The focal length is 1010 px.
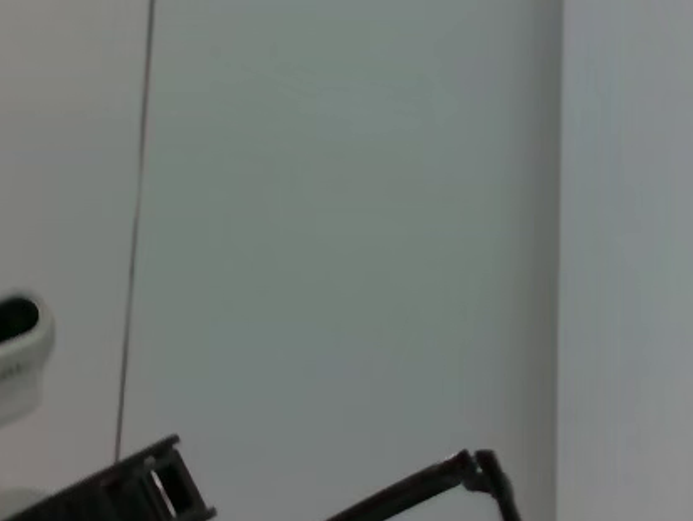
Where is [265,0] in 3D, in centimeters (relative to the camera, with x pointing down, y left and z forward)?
(-19.3, 6.0, 75.1)

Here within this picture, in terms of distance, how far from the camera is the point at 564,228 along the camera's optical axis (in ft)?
2.709

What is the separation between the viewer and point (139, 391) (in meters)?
0.758

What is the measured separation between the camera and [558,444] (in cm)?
82.5

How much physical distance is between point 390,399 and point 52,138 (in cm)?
32.5

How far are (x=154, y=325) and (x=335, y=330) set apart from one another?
0.139 metres

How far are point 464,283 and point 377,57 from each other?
191 mm

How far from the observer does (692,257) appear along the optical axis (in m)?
0.739

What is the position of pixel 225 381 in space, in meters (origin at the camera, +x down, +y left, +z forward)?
(0.092, 0.093, 0.773)

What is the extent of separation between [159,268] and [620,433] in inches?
14.71

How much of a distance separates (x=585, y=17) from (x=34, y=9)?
1.397ft

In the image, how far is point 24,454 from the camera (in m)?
0.739

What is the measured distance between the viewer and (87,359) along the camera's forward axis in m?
0.744

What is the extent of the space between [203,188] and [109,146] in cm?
7.4

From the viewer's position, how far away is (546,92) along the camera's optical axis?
32.20 inches

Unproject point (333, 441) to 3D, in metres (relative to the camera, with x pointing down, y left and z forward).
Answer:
(0.142, 0.010, 0.797)

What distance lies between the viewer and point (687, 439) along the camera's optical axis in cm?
73.5

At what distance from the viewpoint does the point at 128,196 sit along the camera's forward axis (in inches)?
29.00
